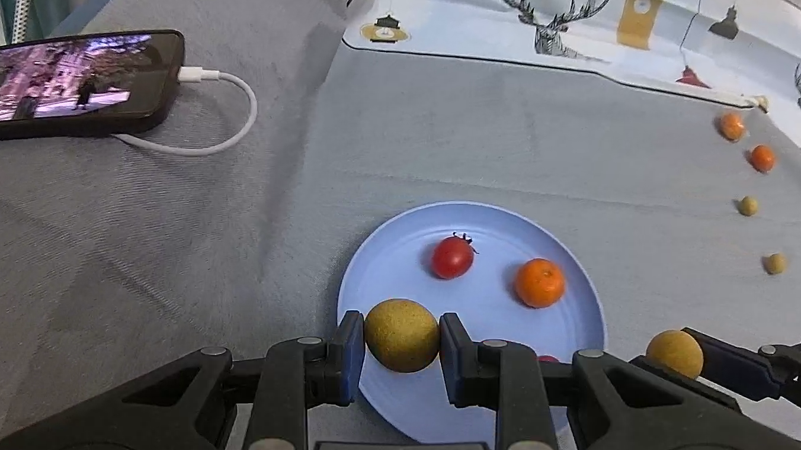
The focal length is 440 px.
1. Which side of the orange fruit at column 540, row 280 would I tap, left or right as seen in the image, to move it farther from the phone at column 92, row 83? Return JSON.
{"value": "left"}
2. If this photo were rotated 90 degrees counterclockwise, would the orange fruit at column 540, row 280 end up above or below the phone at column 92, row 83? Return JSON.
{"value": "above"}
